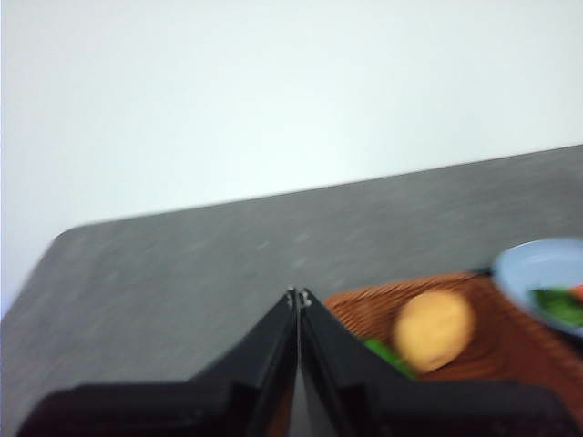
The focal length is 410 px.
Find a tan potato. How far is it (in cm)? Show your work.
Position in the image: (434, 330)
Endpoints: (408, 302), (459, 353)
Apparent span = √((459 - 408)² + (353 - 302)²) = 72 px
True span ≈ 6.7 cm
Depth = focal length × true span / apparent span = 410 × 6.7 / 72 = 38.2 cm
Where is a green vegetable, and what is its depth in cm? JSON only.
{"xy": [557, 302], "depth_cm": 48.0}
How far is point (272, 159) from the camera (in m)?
0.811
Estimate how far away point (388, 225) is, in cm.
69.1
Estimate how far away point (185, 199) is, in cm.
80.4
